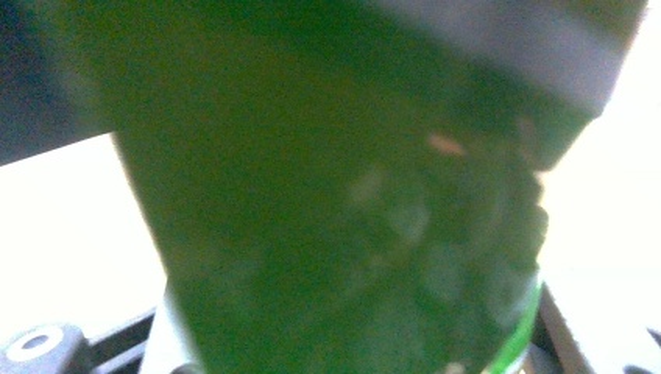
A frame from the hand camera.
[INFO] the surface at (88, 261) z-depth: 22.7 cm
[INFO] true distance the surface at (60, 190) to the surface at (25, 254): 10.6 cm
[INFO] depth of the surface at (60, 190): 32.5 cm
